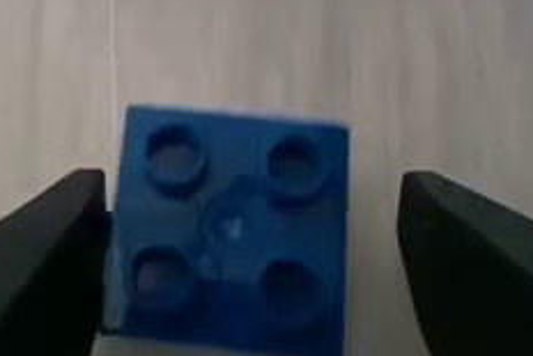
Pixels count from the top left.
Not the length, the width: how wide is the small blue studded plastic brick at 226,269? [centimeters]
3.0 cm
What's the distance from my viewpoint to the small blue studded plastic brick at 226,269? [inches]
I'd say 3.7 in.
